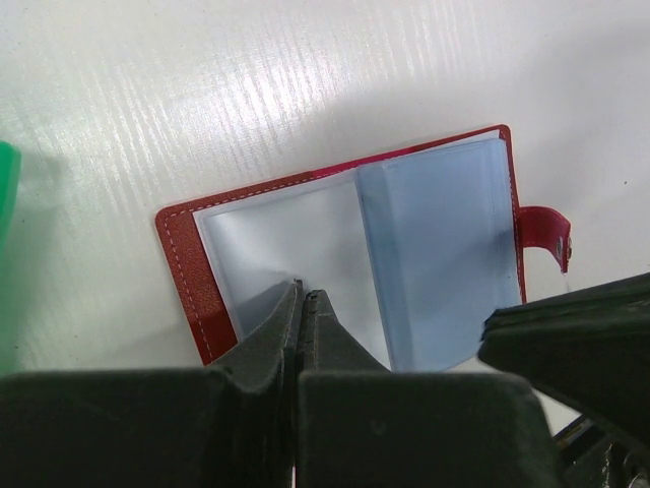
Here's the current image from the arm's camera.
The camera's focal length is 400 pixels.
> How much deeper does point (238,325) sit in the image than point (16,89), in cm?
Point (238,325) is 3.4 cm farther back.
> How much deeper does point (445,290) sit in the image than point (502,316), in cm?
Point (445,290) is 6.5 cm farther back.
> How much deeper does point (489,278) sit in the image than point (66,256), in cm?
Point (489,278) is 6.2 cm farther back.
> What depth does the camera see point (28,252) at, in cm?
Maybe 11.8 cm.
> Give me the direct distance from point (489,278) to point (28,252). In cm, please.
Around 17.8 cm.
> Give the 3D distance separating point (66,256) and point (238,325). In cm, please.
I get 6.0 cm.
